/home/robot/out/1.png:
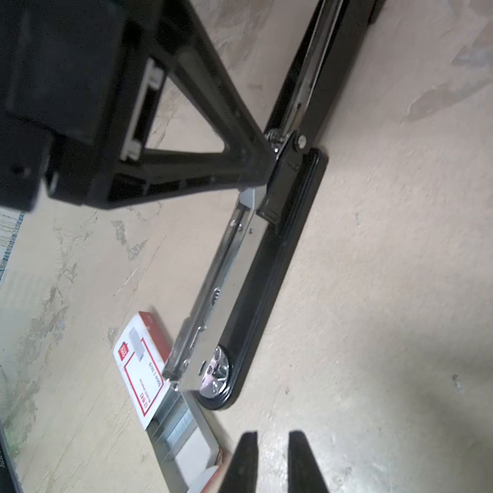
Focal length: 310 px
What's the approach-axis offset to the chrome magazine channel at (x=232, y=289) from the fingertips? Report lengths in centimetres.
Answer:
9
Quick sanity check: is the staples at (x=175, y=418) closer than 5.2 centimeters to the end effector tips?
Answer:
No
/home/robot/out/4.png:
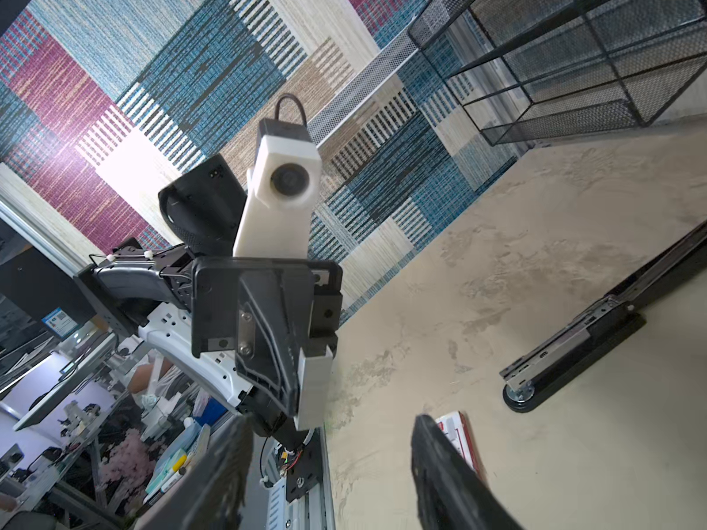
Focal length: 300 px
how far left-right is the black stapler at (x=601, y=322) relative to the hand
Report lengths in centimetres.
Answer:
right: 27
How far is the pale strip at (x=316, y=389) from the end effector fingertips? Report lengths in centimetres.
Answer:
3
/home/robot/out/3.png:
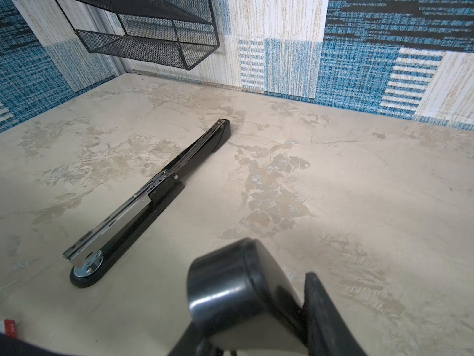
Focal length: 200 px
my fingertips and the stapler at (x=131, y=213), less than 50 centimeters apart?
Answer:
Yes
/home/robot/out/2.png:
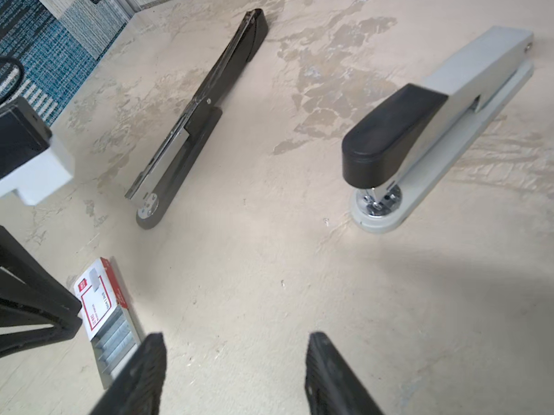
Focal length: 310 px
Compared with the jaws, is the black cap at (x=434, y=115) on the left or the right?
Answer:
right
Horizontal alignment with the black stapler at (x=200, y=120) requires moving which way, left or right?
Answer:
left
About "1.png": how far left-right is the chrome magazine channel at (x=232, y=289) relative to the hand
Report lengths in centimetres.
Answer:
left: 2
